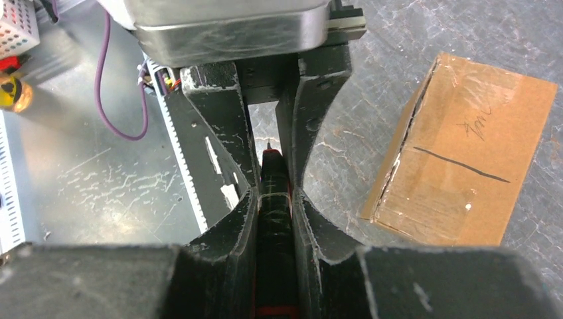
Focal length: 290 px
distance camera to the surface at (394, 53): 0.472 meters
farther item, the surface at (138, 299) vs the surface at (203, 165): the surface at (203, 165)
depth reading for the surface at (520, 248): 0.391 meters
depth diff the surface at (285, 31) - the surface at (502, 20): -0.379 meters
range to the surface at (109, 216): 0.512 meters
